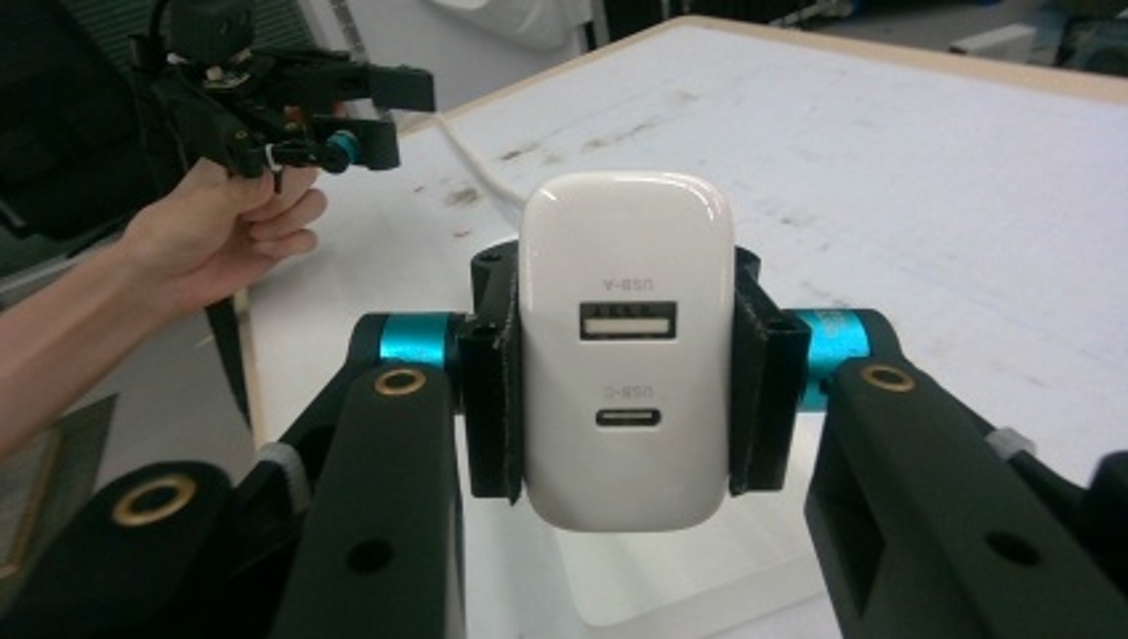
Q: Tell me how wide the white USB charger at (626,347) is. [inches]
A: around 1.3 in
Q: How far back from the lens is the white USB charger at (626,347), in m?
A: around 0.092 m
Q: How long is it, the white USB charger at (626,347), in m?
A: around 0.058 m
